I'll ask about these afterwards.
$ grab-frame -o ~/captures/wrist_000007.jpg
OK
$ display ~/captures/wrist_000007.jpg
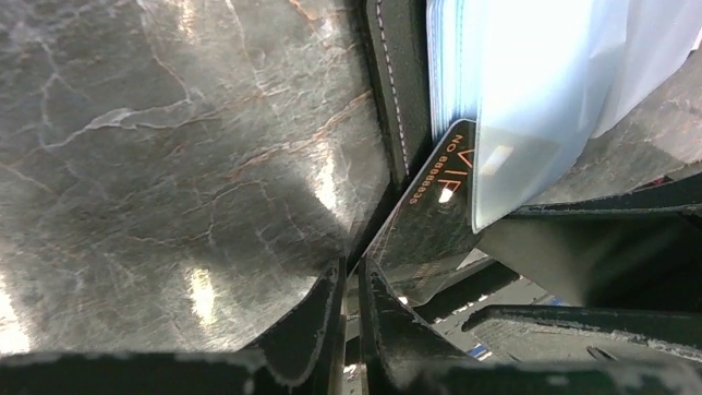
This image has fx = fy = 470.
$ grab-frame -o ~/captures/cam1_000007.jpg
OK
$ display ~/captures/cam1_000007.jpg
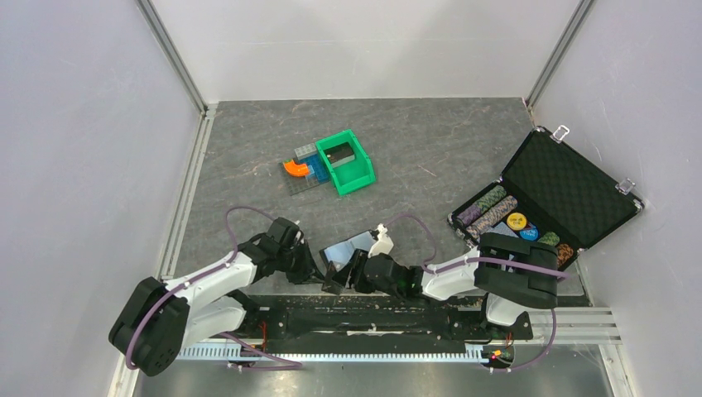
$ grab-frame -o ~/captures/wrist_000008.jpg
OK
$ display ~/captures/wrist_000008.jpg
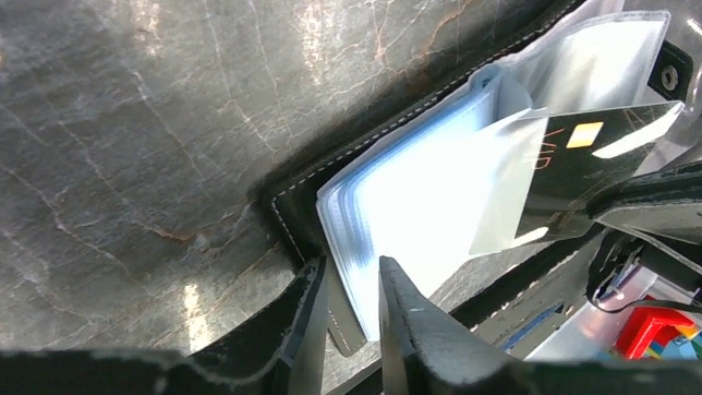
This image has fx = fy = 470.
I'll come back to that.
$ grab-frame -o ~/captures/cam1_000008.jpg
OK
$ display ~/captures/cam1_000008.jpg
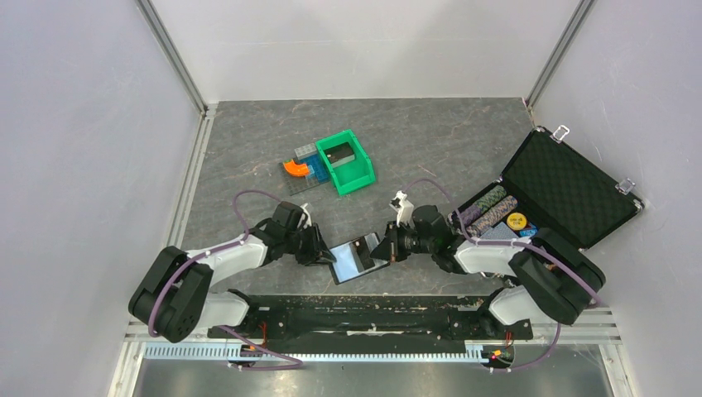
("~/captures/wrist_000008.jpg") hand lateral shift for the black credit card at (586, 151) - 0.079 metres to the right
